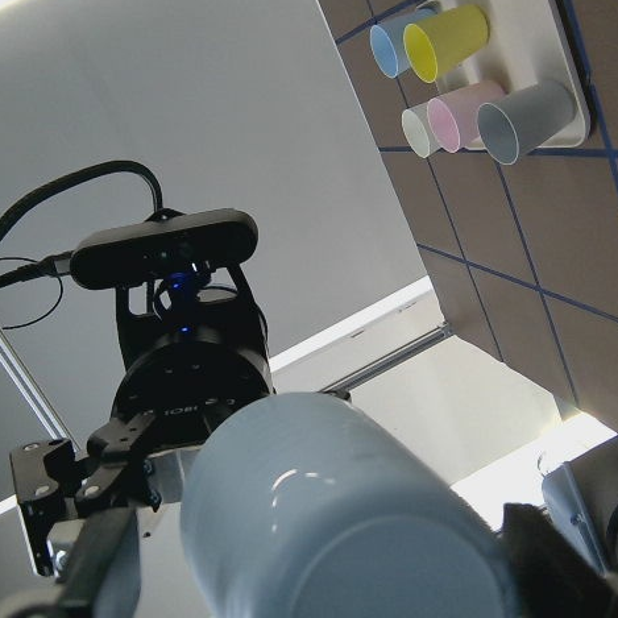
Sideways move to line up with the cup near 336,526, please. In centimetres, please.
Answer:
Looks like 0.2cm to the right.
